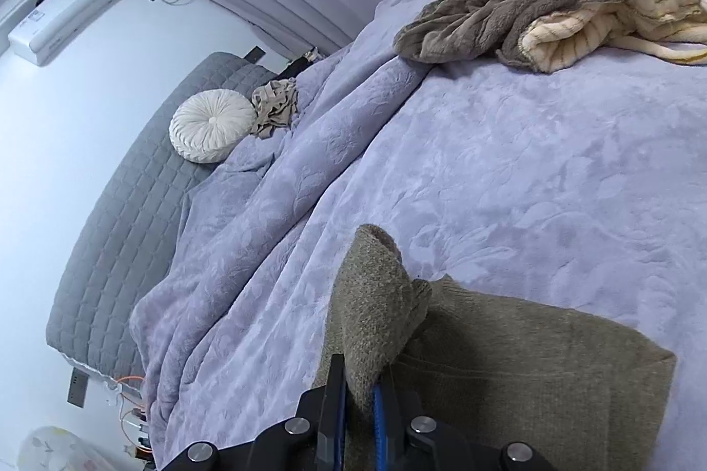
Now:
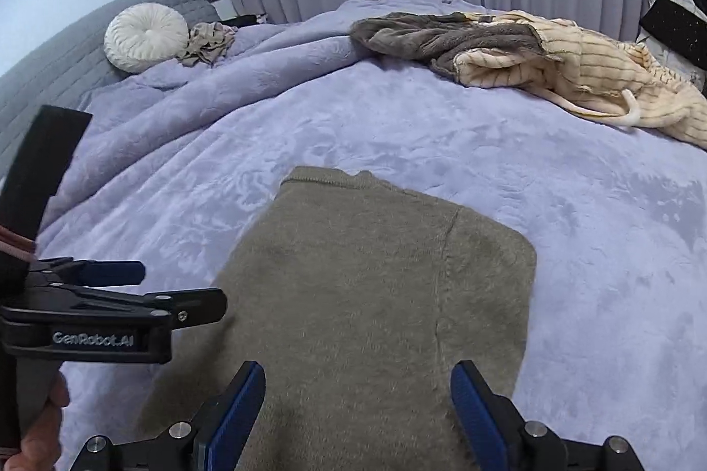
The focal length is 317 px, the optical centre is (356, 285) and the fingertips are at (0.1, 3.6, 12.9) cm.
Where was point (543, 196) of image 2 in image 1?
[690, 244]
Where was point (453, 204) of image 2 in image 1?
[588, 318]
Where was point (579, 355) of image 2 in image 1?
out of view
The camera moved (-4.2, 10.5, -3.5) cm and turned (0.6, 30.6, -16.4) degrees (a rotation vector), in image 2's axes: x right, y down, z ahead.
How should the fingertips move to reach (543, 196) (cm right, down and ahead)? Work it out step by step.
Match in image 1: (690, 244)
Lens distortion: too large to triangulate
Depth: about 23.9 cm
Right of the camera: about 16.7 cm
Down from the camera: about -8.0 cm
Offset = (right, down, depth) - fingertips = (16.7, -8.0, 23.9) - (0.1, 3.6, 12.9) = (16.6, -11.6, 11.0) cm
Would the fingertips close on that exact spot? no
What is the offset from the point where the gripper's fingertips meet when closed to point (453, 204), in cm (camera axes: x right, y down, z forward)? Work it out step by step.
Match in image 1: (588, 318)
Lens distortion: too large to triangulate
Depth: about 22.7 cm
Right of the camera: about 7.4 cm
Down from the camera: about -6.1 cm
Offset = (right, down, depth) - fingertips = (7.4, -6.1, 22.7) - (0.1, 3.6, 12.9) = (7.3, -9.7, 9.8) cm
Would the fingertips close on that exact spot? no
